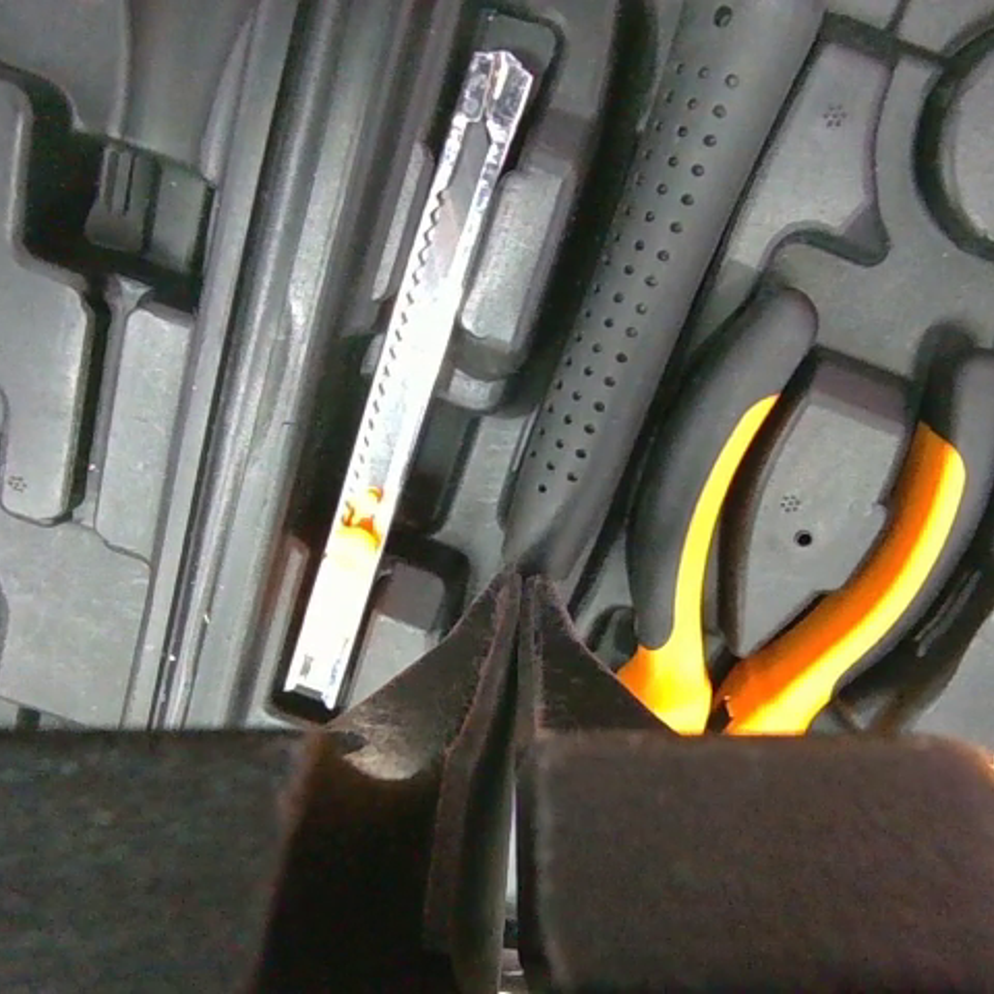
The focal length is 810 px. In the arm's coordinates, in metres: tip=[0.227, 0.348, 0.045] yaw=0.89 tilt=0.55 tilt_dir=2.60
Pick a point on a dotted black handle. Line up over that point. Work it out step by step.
Dotted black handle: pixel (736, 56)
Spot straight below the gripper: (525, 588)
Error right in the image ≈ 0.034 m
Error up in the image ≈ 0.089 m
Image right, in the arm's axes = (cos(yaw), sin(yaw)) = (cos(0.89), sin(0.89)) = (0.629, 0.777)
Image up, in the arm's axes = (-sin(yaw), cos(yaw)) = (-0.777, 0.629)
Move = error right × image right + error up × image up = 0.034 × (0.629, 0.777) + 0.089 × (-0.777, 0.629) = (-0.048, 0.082) m
New position = tip + move = (0.227, 0.348) + (-0.048, 0.082) = (0.179, 0.430) m
Length of the move = √((-0.048)² + 0.082²) = 0.095 m
Lined up already (within 0.02 m)? 0.095 ≥ 0.02, so no
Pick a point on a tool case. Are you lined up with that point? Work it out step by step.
Tool case: pixel (160, 208)
Spot straight below the gripper: (525, 588)
Error right in the image ≈ -0.072 m
Error up in the image ≈ 0.069 m
Image right, in the arm's axes = (cos(yaw), sin(yaw)) = (cos(0.89), sin(0.89)) = (0.629, 0.777)
Image up, in the arm's axes = (-sin(yaw), cos(yaw)) = (-0.777, 0.629)
Move = error right × image right + error up × image up = -0.072 × (0.629, 0.777) + 0.069 × (-0.777, 0.629) = (-0.099, -0.013) m
New position = tip + move = (0.227, 0.348) + (-0.099, -0.013) = (0.128, 0.335) m
Length of the move = √((-0.099)² + (-0.013)²) = 0.100 m
Lined up (within 0.02 m)? 0.100 ≥ 0.02, so no
